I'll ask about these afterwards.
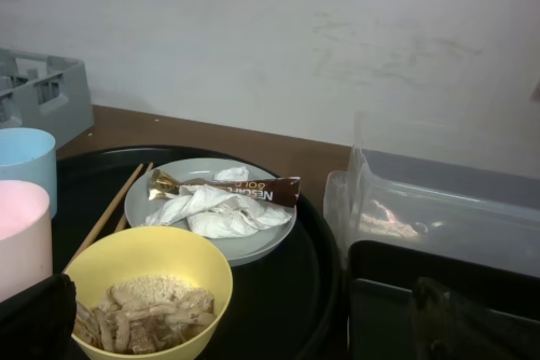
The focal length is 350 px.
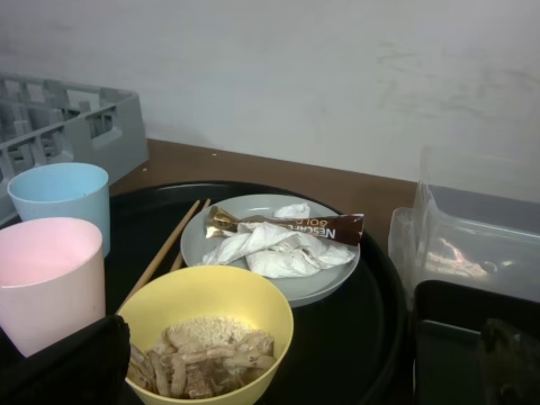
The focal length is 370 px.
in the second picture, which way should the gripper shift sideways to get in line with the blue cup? left
